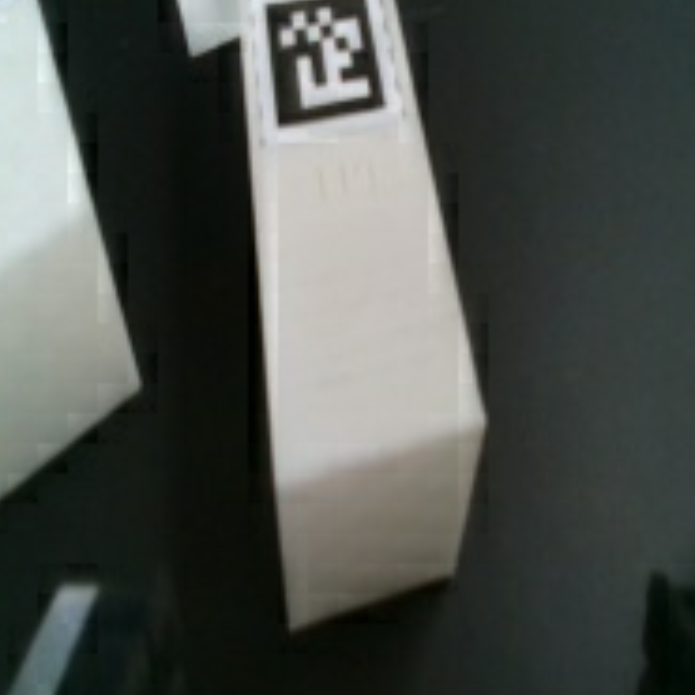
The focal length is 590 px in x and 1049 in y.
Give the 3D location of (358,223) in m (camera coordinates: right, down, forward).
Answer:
(0.002, -0.011, 0.095)

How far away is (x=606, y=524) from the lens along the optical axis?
111 millimetres

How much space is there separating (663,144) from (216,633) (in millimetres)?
123

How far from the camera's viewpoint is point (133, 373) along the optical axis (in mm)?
116

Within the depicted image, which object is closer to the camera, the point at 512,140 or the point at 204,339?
the point at 204,339

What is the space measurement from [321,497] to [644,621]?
63mm

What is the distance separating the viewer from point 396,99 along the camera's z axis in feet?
0.345

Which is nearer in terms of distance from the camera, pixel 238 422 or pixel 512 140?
pixel 238 422

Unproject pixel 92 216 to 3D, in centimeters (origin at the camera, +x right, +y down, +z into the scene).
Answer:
(-4.0, -1.2, 9.6)

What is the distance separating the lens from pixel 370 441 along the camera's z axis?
0.082 meters

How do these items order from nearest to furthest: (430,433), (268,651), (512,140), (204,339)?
(430,433), (268,651), (204,339), (512,140)

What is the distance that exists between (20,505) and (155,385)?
0.085ft

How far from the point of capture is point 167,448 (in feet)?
0.380

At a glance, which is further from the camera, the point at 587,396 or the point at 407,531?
the point at 587,396

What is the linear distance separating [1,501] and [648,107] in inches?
6.06

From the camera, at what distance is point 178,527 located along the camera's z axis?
4.35 inches

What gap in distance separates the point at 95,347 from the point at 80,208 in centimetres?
1.8

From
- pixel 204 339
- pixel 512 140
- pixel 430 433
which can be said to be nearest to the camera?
pixel 430 433

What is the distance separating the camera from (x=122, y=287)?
0.422 feet

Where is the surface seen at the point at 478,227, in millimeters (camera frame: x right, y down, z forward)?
(30, -16, 135)

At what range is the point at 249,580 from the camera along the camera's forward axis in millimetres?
107

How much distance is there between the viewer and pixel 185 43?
15.5cm

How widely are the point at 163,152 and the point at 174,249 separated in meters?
0.018
